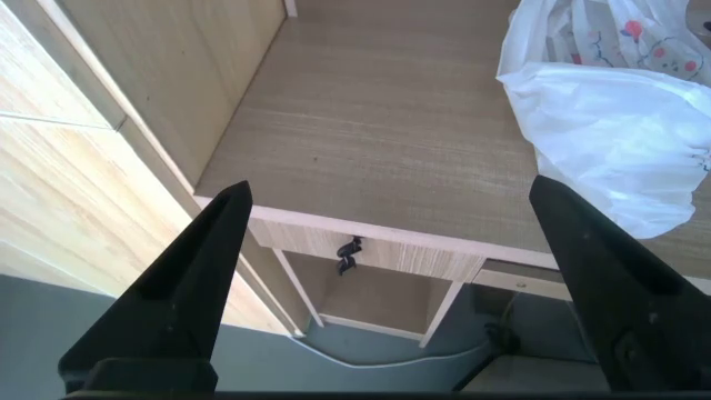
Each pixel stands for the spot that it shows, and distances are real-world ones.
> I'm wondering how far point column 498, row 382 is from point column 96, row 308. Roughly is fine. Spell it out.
forty-seven inches
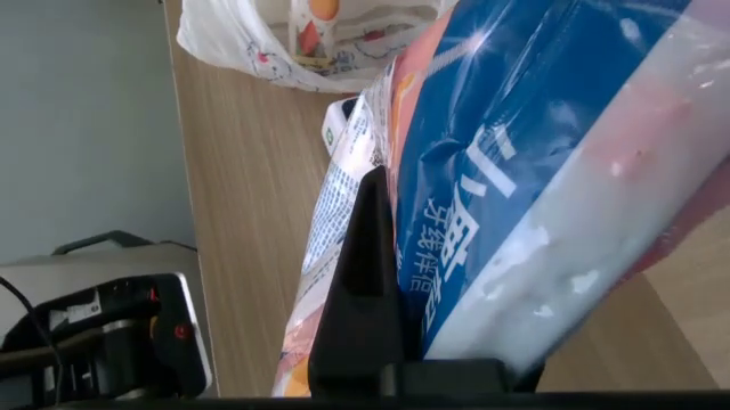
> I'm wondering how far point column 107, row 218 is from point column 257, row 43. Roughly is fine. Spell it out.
thirty-eight inches
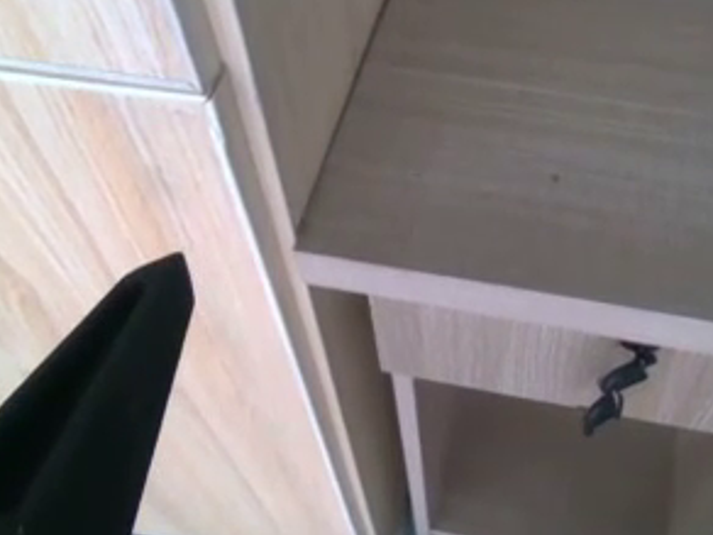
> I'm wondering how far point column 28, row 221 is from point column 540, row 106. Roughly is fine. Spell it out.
eleven inches
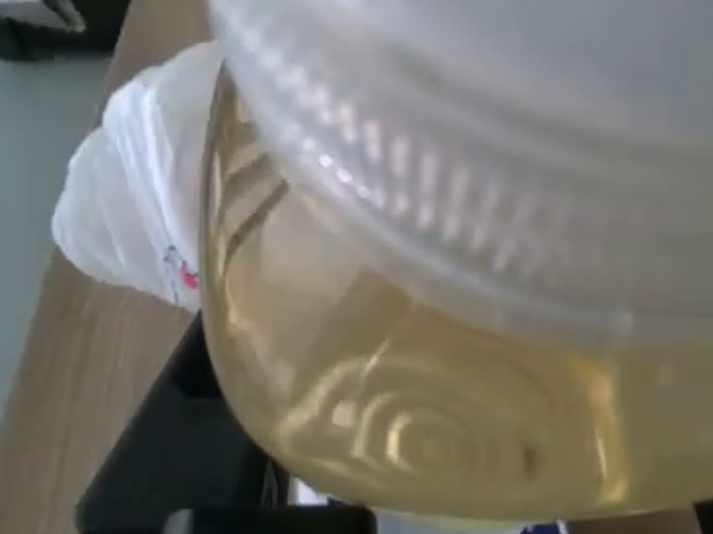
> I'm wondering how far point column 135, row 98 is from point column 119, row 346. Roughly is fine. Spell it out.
six inches
